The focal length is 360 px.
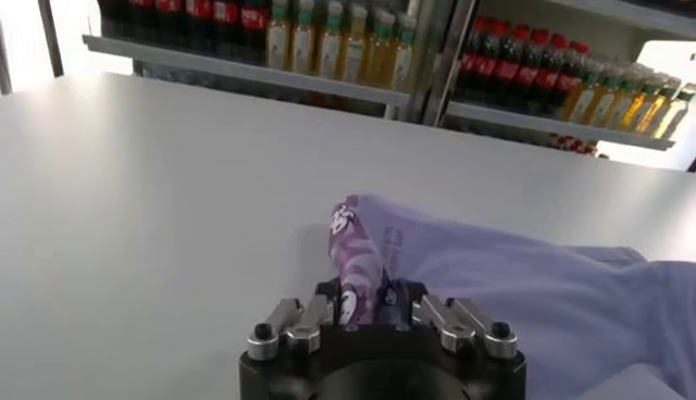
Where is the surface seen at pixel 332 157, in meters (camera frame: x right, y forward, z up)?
(-0.022, 0.415, 0.054)

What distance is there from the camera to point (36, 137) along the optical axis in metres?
0.323

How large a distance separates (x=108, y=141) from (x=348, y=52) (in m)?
0.798

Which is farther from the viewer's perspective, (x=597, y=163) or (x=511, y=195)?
(x=597, y=163)

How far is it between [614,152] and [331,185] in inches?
81.59

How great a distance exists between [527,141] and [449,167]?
1.180 m

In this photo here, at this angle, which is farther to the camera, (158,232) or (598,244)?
(598,244)

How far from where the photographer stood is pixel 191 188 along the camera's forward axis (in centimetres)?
30.7

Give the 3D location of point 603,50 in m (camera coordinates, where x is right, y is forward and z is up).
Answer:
(1.026, 1.439, 0.623)

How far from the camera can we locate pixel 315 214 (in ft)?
1.031

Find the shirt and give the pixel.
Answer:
(543, 294)

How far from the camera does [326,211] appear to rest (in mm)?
321

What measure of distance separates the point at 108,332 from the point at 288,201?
169mm

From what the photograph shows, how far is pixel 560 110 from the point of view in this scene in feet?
3.902

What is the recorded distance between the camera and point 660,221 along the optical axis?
1.494 feet

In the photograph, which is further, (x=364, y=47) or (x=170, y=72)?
(x=170, y=72)

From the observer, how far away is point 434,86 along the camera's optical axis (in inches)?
38.40

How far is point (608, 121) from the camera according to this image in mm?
1199
